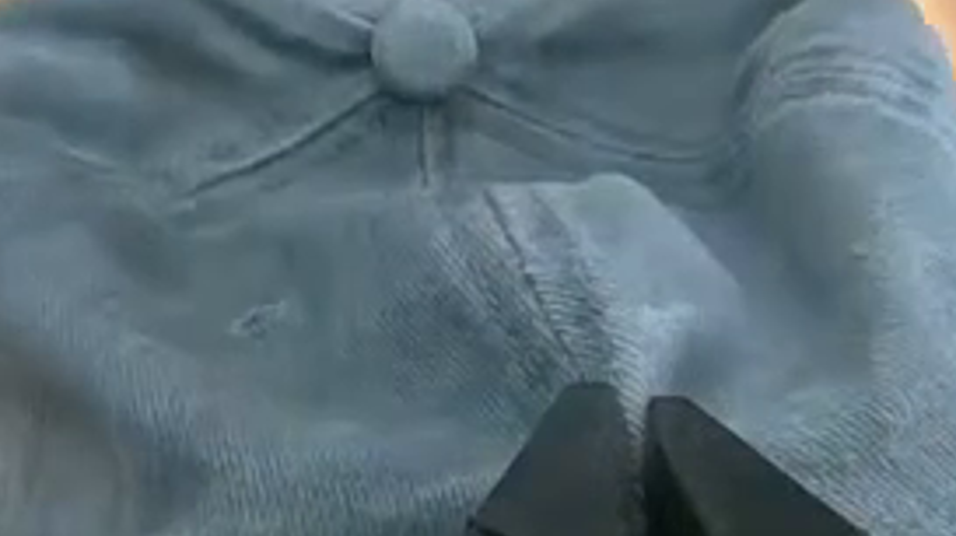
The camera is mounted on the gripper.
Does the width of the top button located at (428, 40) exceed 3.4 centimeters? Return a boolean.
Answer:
False
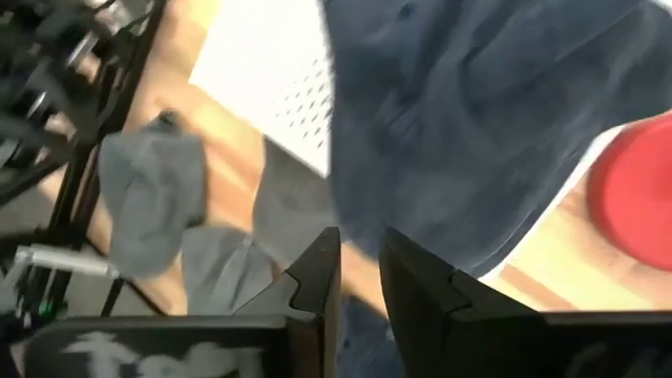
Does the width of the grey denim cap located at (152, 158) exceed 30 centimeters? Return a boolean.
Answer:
False
